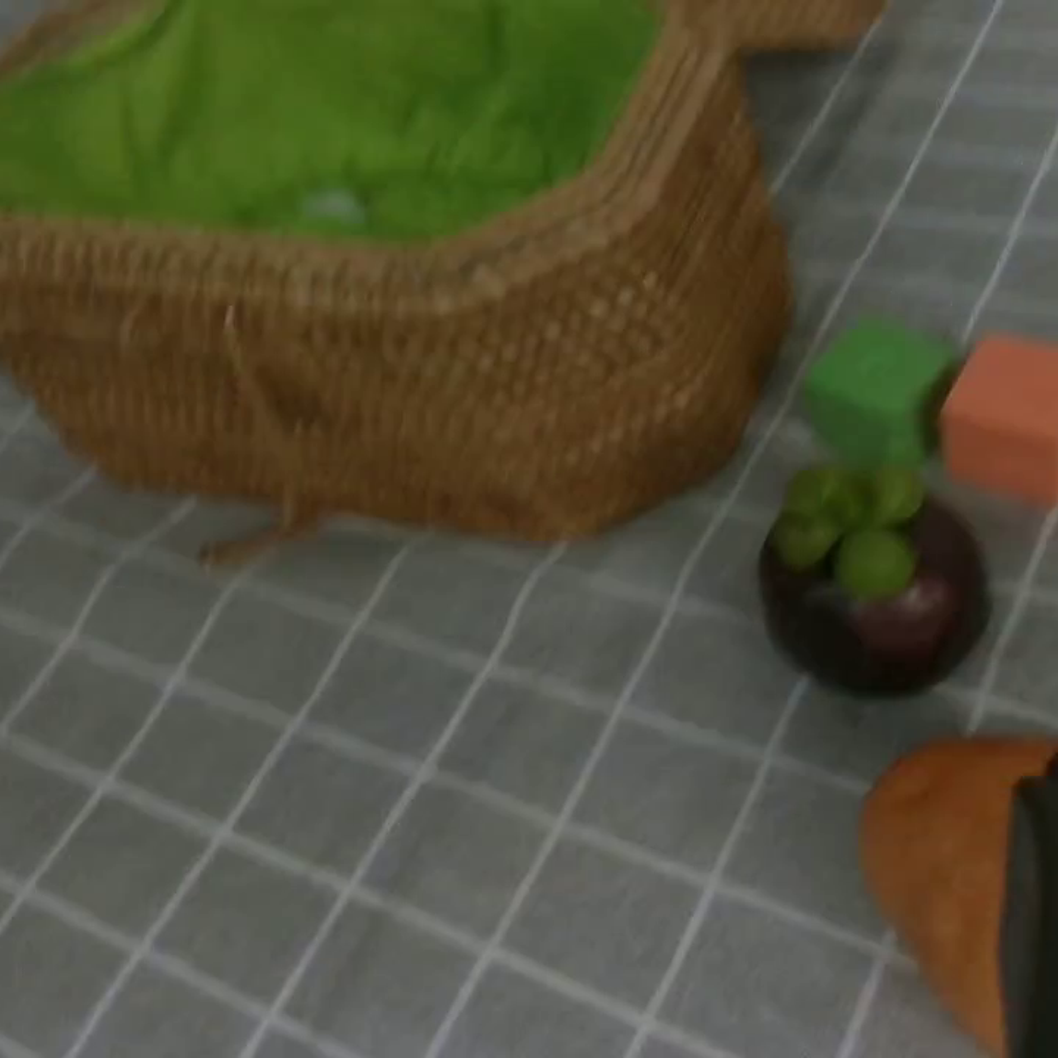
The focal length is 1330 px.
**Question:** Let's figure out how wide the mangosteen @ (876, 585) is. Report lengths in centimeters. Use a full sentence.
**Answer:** The mangosteen @ (876, 585) is approximately 6.4 centimeters in width.

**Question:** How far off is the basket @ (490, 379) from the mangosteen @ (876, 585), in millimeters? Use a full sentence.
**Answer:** The distance from the mangosteen @ (876, 585) to the basket @ (490, 379) is 119 millimeters.

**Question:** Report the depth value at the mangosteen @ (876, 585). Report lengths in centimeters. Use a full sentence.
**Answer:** The mangosteen @ (876, 585) is at a depth of 36.0 centimeters.

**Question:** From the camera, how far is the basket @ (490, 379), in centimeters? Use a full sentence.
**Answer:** Relative to the camera, the basket @ (490, 379) sits at a depth of 36.3 centimeters.

